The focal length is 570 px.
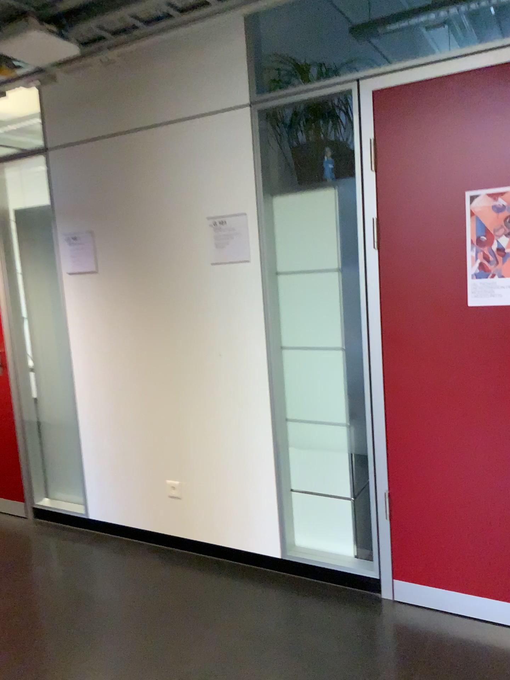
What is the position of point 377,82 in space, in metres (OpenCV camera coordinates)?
(0.46, -0.94, 2.13)

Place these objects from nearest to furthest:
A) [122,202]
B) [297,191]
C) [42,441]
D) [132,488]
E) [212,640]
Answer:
[212,640]
[297,191]
[122,202]
[132,488]
[42,441]

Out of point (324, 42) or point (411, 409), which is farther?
point (324, 42)

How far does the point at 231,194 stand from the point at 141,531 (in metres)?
1.87

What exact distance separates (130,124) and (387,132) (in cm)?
128

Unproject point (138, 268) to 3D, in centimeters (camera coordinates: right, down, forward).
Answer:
(-58, -32, 285)

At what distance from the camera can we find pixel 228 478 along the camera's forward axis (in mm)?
2775

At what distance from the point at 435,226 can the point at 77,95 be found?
1.93m

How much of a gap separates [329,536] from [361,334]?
3.34 ft

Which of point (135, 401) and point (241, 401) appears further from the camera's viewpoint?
point (135, 401)

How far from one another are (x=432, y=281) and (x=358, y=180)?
50 cm

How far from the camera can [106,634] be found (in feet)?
7.61

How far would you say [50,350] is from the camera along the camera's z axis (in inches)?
134

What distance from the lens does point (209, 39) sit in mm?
2479

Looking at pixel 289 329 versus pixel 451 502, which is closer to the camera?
pixel 451 502

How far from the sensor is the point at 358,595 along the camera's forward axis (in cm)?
247

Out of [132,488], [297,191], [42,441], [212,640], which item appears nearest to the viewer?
[212,640]

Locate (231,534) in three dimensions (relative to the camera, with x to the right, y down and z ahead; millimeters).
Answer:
(-113, 1001, 2818)

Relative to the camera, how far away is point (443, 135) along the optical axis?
6.82ft

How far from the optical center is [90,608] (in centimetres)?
251

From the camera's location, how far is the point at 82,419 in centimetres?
316

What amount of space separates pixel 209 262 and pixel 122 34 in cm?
100

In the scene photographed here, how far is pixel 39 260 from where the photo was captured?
3383 mm
